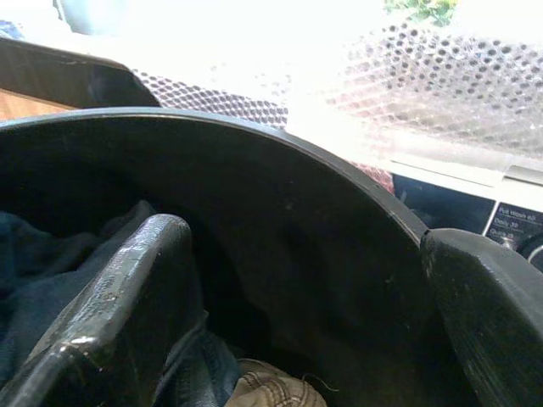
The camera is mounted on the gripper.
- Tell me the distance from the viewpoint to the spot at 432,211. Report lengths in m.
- Approx. 0.312m.
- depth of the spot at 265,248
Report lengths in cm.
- Approx. 22.9cm.
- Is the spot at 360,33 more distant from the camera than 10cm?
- Yes.
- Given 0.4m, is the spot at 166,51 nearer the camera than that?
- Yes.
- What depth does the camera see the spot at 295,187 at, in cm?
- Approx. 19.4cm.
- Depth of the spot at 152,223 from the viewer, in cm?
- Approx. 8.8cm.
